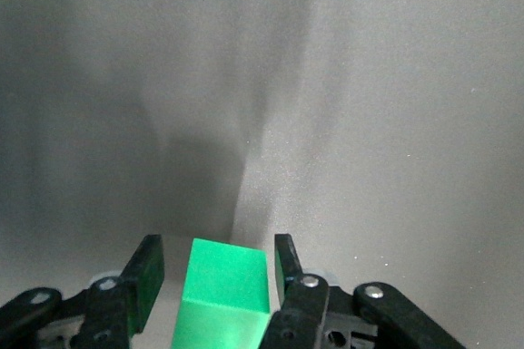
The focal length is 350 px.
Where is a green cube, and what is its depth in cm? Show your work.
Pixel: (224, 308)
Opposite edges: (182, 292), (268, 310)
Size in the image = sqrt((268 - 182)^2 + (310 - 292)^2) = 88 px
Real size: about 3.5 cm
Distance from the camera = focal length * real size / size in the image = 350 * 3.5 / 88 = 13.9 cm
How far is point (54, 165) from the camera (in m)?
0.20
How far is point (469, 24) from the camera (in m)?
0.18
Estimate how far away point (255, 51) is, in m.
0.18
